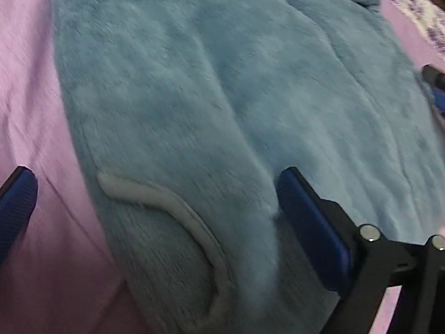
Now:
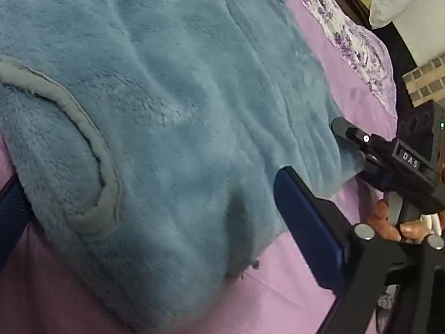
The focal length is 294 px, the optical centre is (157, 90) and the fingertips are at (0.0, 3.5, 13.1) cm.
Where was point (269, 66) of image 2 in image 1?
[378, 99]
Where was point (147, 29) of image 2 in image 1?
[252, 98]
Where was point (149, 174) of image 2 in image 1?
[263, 271]
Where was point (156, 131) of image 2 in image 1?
[271, 223]
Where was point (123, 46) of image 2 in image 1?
[230, 130]
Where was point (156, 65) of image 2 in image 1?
[265, 142]
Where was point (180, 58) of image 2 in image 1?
[290, 124]
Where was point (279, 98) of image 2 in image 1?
[391, 139]
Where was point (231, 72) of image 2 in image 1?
[343, 121]
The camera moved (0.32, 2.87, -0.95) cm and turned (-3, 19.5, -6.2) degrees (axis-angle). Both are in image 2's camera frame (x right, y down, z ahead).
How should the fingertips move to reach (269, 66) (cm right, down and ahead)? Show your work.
Match in image 1: (378, 99)
Lens distortion: too large to triangulate
Depth ≈ 21.2 cm
Right of the camera ≈ 8.6 cm
Down from the camera ≈ -1.8 cm
From the fingertips = (right, down, depth) - fingertips = (8.6, -1.8, 21.2) - (0.0, 3.5, 13.1) = (8.6, -5.3, 8.1) cm
Between the fingers? no
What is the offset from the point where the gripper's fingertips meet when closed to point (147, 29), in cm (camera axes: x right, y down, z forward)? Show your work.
Match in image 1: (252, 98)
Lens distortion: small
With the camera's turn undone = (252, 98) rotated by (3, -19.5, 6.2) degrees = (148, 87)
Parallax in y = 87 - 29 = 58 px
Pixels from centre = 87 - 90 = -3 px
Depth = (focal length · move down - pixels from centre · move ahead) / parallax = (294 · 2.87 - (-3) · (-0.95)) / 58 = (843.78 - 2.85) / 58 = 840.93 / 58 = 14.5 cm
Right of the camera = (x - centre x) · depth / focal length = (147 - 157) · 14.5 / 294 = -0.5 cm
Down from the camera = (y - centre y) · depth / focal length = (29 - 90) · 14.5 / 294 = -3.0 cm
From the fingertips = (right, down, depth) - fingertips = (-0.5, -3.0, 14.5) - (0.0, 3.5, 13.1) = (-0.5, -6.5, 1.4) cm
Between the fingers? no
